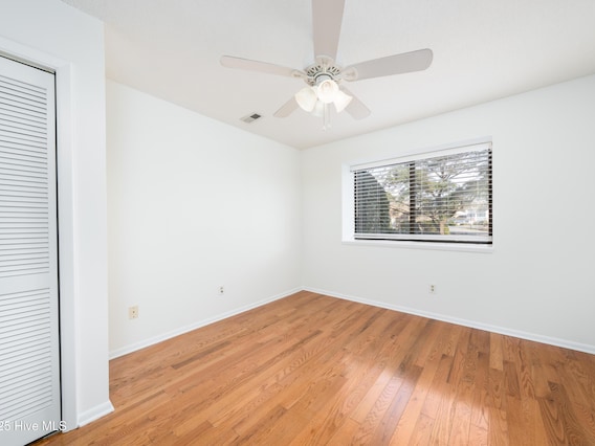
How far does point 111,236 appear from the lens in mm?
2196

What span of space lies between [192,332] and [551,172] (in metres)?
3.88

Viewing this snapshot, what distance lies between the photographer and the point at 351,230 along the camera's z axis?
379cm

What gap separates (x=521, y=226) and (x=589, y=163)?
0.70m

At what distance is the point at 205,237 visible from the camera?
2.87 m

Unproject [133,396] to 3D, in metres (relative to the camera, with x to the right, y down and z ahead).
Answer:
(-1.12, 1.19, 1.70)

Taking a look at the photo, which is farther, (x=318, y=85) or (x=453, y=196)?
(x=453, y=196)

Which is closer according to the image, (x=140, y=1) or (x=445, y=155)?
(x=140, y=1)

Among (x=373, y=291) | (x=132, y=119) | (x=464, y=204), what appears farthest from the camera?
(x=373, y=291)

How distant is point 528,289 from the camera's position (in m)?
2.24

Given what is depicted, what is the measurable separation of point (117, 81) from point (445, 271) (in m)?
3.80

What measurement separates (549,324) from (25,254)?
13.0ft

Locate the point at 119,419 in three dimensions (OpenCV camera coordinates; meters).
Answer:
(-1.07, 1.19, 1.50)

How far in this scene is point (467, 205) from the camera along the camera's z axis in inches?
106

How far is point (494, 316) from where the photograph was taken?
2.41 meters

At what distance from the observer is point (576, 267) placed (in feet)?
6.64

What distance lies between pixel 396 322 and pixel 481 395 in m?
1.16

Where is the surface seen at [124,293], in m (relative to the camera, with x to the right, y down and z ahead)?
(-1.57, 0.65, 2.26)

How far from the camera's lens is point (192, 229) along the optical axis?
275 cm

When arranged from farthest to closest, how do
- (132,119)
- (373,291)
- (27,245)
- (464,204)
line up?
(373,291), (464,204), (132,119), (27,245)

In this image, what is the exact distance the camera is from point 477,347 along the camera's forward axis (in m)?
2.16

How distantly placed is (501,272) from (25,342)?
3.69 metres

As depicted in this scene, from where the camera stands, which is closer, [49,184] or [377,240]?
[49,184]
